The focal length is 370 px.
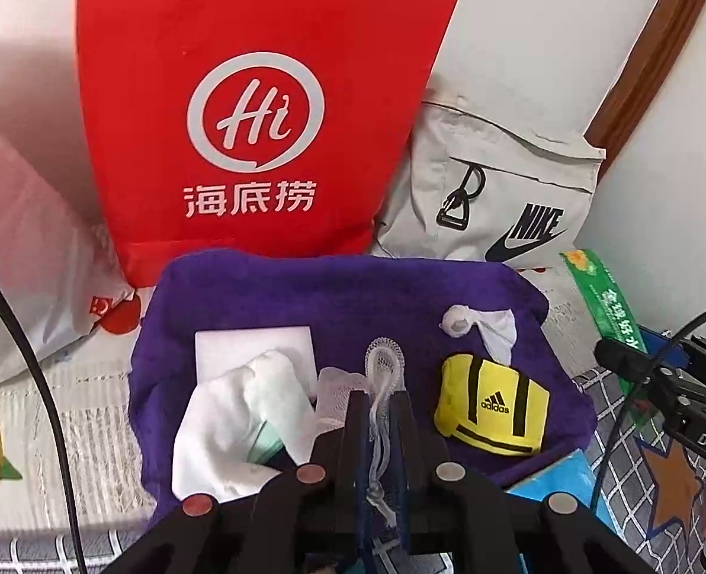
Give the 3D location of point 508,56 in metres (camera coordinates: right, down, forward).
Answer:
(0.198, -0.309, 0.378)

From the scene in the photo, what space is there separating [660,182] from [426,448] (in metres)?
0.700

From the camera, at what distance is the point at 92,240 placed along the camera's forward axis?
0.803 ft

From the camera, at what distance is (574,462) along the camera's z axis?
0.212 m

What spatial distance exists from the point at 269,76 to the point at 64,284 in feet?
0.664

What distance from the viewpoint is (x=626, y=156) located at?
515 mm

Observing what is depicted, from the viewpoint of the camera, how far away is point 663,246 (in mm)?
485

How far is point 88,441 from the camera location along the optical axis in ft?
0.634

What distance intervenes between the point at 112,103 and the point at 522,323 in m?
0.386

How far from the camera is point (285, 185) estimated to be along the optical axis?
253 millimetres

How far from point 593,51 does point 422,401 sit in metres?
0.588

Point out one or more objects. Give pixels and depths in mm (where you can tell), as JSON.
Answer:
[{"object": "white mesh net", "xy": [384, 366]}, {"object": "purple towel", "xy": [323, 289], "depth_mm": 311}, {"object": "small white sock", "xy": [478, 319], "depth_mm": 325}, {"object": "red paper bag", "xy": [258, 94], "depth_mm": 192}, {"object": "white block", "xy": [255, 349], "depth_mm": 239}]

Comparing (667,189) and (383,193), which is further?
(667,189)

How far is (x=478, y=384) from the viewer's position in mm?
280

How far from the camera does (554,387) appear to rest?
0.948ft

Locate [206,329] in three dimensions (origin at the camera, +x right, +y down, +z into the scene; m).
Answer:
(-0.110, 0.031, 0.256)

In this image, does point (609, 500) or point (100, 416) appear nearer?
point (100, 416)

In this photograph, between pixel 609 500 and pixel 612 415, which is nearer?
pixel 609 500
